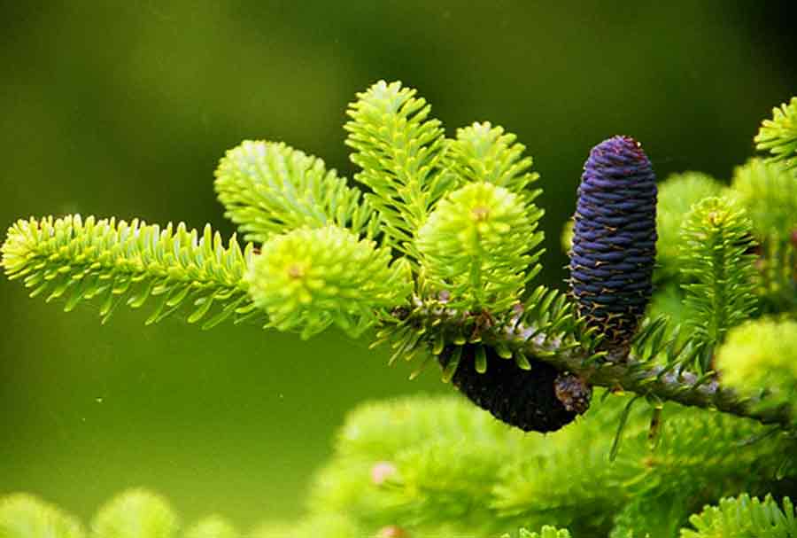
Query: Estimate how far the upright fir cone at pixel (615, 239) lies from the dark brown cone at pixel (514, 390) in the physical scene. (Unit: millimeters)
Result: approximately 52mm
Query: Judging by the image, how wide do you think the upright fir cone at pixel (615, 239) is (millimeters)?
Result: approximately 24mm
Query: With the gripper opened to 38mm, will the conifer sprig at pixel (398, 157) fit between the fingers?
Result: yes
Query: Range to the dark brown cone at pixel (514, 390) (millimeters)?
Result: approximately 423mm
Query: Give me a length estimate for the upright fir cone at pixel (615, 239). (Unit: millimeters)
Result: approximately 62mm
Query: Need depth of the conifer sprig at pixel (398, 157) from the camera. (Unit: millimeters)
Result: approximately 439mm
